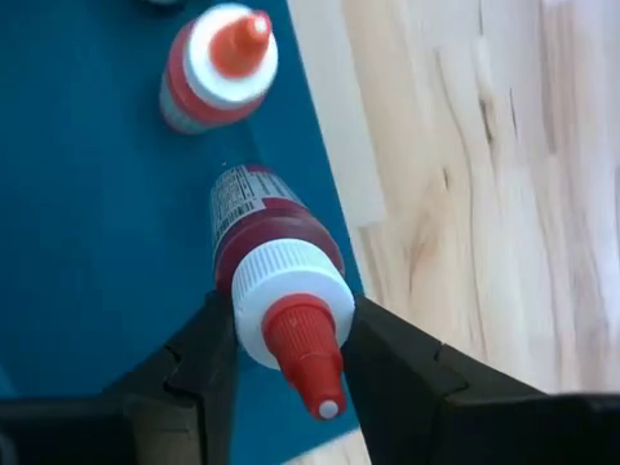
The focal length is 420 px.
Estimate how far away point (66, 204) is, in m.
0.21
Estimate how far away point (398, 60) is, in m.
0.24
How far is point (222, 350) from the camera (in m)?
0.08
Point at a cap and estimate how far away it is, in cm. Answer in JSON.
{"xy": [296, 324], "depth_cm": 8.4}
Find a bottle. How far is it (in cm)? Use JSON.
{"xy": [222, 63], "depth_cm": 11.9}
